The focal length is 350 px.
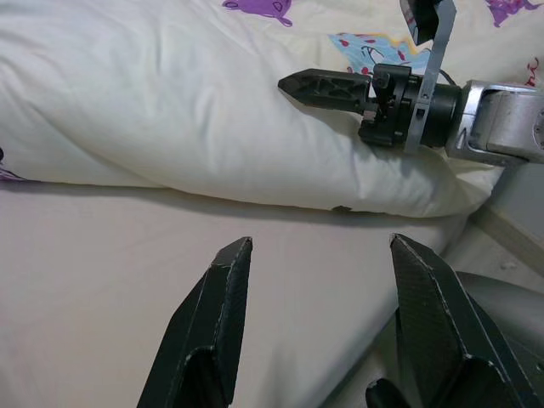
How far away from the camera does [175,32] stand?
0.30 metres

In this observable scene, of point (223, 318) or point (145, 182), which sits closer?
point (223, 318)

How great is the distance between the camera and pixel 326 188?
11.21 inches

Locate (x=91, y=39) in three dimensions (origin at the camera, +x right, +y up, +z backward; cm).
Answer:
(-14.0, 12.4, -26.0)

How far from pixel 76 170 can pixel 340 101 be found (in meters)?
0.21

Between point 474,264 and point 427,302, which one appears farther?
point 474,264

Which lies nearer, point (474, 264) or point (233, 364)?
point (233, 364)

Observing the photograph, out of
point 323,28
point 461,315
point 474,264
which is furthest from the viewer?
point 474,264

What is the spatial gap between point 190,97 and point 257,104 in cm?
5.3

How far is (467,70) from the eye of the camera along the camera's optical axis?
0.40 m

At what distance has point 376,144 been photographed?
0.29m

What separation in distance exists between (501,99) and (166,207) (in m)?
0.26

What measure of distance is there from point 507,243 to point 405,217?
2.466 feet

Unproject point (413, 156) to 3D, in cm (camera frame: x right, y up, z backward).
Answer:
(12.0, 4.0, -30.3)

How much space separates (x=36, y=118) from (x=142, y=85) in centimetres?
7.5

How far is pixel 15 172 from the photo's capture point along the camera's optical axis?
0.26m

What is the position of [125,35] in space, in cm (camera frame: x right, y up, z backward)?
(-12.1, 13.4, -27.4)

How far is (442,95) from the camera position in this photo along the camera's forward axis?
25.5cm

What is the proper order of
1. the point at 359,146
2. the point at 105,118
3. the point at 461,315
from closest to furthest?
1. the point at 461,315
2. the point at 105,118
3. the point at 359,146

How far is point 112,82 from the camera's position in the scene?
9.81 inches

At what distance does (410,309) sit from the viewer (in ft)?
0.29

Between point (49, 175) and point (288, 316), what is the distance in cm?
21.1

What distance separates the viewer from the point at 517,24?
51.4cm
